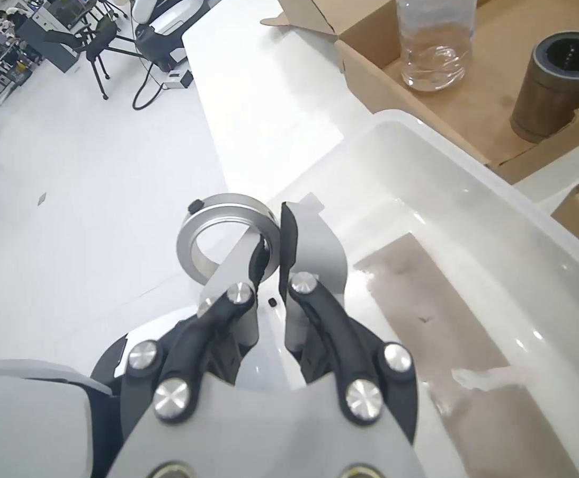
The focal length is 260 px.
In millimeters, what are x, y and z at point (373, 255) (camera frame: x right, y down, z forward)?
(78, 15, 240)

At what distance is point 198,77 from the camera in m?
0.493

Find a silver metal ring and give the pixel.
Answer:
(213,234)

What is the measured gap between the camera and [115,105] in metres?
2.385

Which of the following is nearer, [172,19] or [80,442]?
[80,442]

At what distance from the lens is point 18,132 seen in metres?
3.139

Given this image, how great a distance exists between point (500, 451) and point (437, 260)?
0.134 meters

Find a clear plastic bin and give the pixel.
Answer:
(462, 158)

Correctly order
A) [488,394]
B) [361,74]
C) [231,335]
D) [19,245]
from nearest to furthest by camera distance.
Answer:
[231,335] → [488,394] → [361,74] → [19,245]

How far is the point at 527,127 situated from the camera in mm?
206

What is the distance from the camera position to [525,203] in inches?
4.99

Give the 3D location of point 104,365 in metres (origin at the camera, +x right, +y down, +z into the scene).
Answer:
(-0.652, 0.450, 0.844)

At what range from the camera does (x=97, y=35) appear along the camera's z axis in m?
2.341

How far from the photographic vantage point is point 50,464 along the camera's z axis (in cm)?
27.3

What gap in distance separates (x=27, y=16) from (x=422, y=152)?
497.0 cm

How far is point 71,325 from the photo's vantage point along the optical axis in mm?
1484

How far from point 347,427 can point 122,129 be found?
277.6 centimetres

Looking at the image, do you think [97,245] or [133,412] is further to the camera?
[97,245]

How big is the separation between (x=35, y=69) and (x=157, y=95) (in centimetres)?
389.1
